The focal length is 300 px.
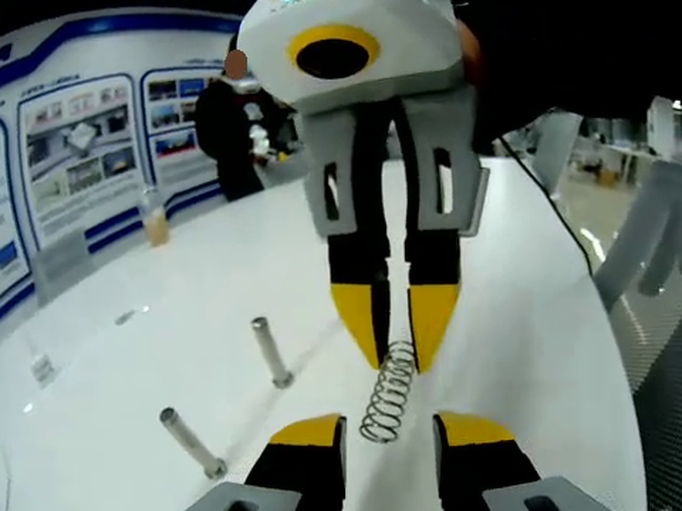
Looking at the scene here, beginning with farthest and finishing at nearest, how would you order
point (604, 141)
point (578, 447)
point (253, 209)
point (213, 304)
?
point (604, 141) > point (253, 209) > point (213, 304) > point (578, 447)

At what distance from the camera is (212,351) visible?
0.890ft

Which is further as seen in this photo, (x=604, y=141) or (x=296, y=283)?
(x=604, y=141)

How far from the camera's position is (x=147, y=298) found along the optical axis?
16.96 inches

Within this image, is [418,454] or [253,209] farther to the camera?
[253,209]

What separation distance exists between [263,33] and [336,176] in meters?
0.074

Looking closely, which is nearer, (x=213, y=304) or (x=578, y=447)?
(x=578, y=447)

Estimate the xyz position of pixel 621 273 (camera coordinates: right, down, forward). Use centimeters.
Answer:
(29.3, 1.3, 21.5)

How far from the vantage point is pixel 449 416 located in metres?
0.093

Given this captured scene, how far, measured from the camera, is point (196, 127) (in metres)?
1.342

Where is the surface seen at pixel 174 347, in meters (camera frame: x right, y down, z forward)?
(-0.189, 0.096, 0.288)

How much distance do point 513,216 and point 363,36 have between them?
51.9 centimetres

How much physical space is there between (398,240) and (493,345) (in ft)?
0.872

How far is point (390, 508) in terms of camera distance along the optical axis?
0.366ft

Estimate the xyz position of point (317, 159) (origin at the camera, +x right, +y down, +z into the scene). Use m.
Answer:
(-0.012, -0.045, 0.136)

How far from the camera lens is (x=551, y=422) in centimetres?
12.9

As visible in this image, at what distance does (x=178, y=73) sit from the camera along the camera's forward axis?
1.813 m

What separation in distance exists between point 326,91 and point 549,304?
265mm

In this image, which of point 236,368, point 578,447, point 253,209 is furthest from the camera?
point 253,209

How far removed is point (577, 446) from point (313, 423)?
152mm

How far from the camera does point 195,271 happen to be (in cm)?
50.0

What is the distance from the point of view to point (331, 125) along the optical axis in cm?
12.9

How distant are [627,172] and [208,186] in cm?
551.8
